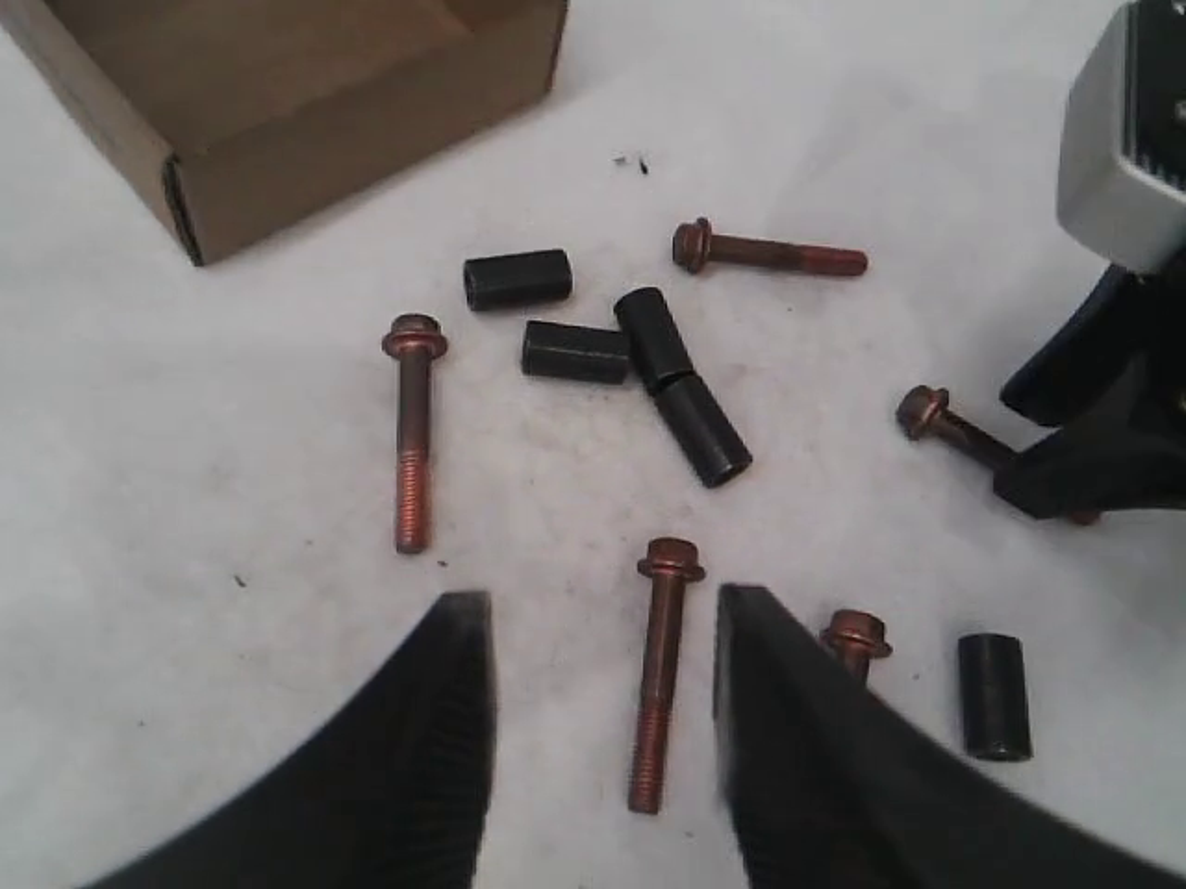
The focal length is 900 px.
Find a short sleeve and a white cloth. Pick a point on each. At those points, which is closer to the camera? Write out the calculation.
Short sleeve: at (517, 280), depth ≈ 28.7 cm
White cloth: at (243, 484), depth ≈ 25.5 cm
Comparison: 25.5 < 28.7
Closer to the camera: white cloth
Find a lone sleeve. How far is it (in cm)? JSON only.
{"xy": [992, 695], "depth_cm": 25.8}
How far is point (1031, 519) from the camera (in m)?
0.303
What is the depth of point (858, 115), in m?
0.360
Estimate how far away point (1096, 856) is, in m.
0.062
